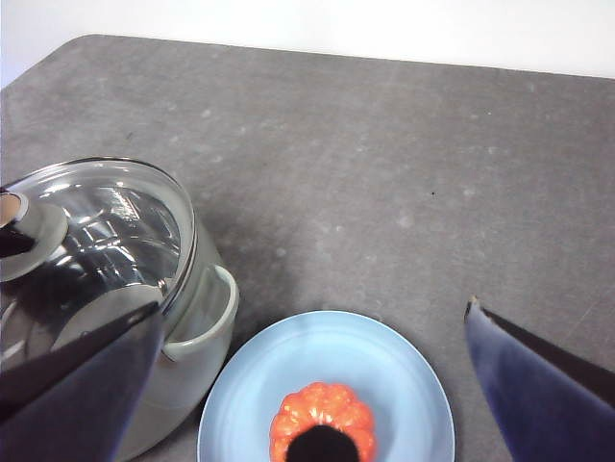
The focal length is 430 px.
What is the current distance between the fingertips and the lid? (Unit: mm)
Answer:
approximately 358 mm
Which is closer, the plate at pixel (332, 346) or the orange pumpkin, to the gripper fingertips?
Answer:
the orange pumpkin
